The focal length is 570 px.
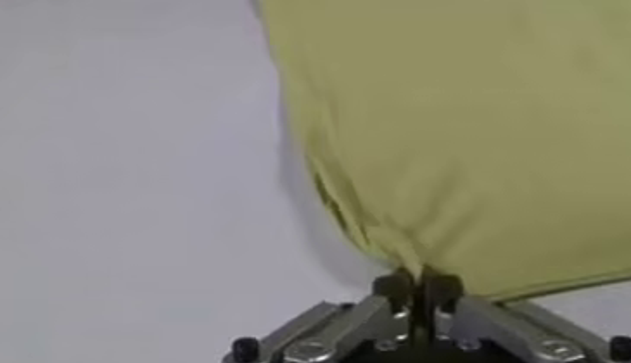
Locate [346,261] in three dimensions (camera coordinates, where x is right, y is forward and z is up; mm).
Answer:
(15, 258, -36)

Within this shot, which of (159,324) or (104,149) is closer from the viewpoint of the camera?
(159,324)

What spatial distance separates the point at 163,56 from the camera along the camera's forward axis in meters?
0.444

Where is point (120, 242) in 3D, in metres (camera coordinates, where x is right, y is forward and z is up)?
(-0.091, 0.282, -0.028)

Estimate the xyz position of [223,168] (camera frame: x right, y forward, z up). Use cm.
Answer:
(-4.9, 32.2, 0.8)

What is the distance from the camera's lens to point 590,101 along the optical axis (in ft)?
1.111

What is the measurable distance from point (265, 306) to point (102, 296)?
0.071m

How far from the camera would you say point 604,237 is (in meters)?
0.248

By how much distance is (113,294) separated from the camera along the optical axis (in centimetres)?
25.6

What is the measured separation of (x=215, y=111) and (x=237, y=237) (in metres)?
0.122

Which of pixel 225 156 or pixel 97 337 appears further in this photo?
pixel 225 156

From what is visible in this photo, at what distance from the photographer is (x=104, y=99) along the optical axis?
1.299 feet

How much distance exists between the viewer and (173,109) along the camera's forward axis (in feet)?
1.242

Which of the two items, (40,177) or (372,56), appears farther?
(372,56)

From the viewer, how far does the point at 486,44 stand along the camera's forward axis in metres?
0.413

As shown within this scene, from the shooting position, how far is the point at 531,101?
34.3 cm

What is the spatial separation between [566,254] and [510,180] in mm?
53

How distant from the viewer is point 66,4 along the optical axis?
0.546 meters

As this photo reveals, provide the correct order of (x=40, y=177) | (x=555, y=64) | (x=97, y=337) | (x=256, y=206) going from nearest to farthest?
(x=97, y=337)
(x=256, y=206)
(x=40, y=177)
(x=555, y=64)

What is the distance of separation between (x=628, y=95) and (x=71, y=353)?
33.4cm

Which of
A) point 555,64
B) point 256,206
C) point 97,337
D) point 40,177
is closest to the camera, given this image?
point 97,337

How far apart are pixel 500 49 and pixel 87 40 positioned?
32.8 centimetres

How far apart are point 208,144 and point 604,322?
0.231 meters
